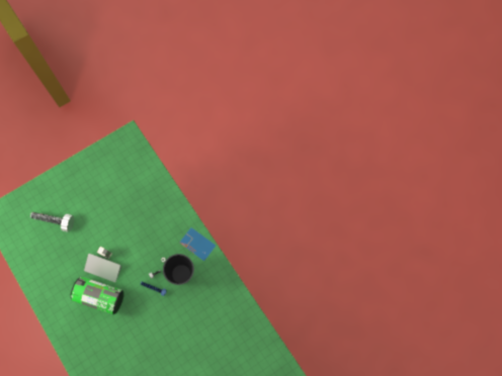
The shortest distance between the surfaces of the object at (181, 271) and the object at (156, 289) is 2.8 cm.
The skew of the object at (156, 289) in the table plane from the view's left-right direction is 20°.
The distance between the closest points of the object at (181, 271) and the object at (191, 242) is 3.7 cm.
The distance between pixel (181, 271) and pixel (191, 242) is 8.5 cm.
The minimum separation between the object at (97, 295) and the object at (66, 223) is 13.2 cm.
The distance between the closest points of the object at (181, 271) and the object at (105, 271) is 13.2 cm.
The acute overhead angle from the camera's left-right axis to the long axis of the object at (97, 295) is 17°.
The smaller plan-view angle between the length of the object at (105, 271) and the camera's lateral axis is 19°.
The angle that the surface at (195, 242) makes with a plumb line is 90°.
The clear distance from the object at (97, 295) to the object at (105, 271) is 2.4 cm.
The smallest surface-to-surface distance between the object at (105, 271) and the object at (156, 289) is 6.7 cm.
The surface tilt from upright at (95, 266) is 61°.
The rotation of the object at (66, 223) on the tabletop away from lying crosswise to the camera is 12°.
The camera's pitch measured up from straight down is 18°.
